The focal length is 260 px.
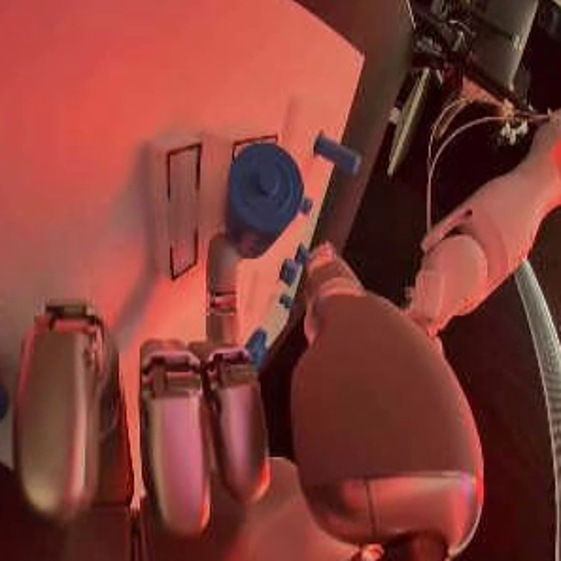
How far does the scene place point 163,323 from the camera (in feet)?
0.50

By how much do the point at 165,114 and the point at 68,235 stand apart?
0.183 ft

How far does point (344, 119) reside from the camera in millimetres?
289

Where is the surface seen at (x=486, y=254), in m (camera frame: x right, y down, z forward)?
(0.294, -0.037, 0.297)

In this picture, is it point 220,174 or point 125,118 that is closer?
point 125,118

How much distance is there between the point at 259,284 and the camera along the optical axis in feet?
0.88

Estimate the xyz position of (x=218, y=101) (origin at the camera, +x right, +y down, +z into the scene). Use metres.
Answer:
(-0.031, -0.074, 0.117)

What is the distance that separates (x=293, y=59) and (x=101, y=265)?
15.6 centimetres

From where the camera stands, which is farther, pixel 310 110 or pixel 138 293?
pixel 310 110

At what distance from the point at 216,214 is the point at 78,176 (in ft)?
0.24

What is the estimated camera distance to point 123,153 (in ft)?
0.28

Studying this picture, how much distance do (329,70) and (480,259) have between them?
26.7 centimetres

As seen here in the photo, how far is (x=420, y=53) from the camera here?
0.50 metres

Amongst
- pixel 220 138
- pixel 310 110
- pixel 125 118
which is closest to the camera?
pixel 125 118

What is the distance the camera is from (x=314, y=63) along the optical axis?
176 mm

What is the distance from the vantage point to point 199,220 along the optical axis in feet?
0.41

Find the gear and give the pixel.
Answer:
(261, 193)

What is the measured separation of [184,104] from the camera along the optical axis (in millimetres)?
101
